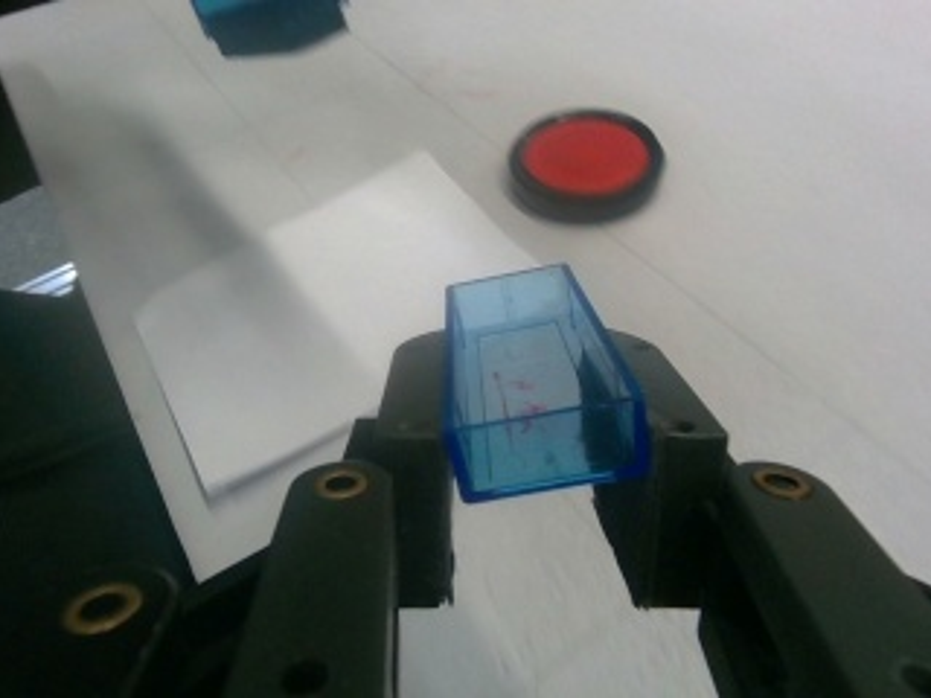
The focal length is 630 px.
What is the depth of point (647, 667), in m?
0.170
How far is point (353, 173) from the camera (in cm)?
30.8
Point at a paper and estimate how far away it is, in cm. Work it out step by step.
Pixel: (274, 330)
Opposite edges: (170, 405), (495, 228)
Size in the image = √((495 − 170)² + (405 − 228)²) = 370 px
True size ≈ 14.8 cm
Distance from the camera = focal length × true size / size in the image = 630 × 14.8 / 370 = 25.2 cm
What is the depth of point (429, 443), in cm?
7.7
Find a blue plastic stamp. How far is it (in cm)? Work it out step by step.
Pixel: (510, 428)
Opposite edges: (445, 394), (626, 367)
Size in the image = √((626 − 445)² + (394 − 367)²) = 183 px
True size ≈ 2.4 cm
Distance from the camera = focal length × true size / size in the image = 630 × 2.4 / 183 = 8.3 cm
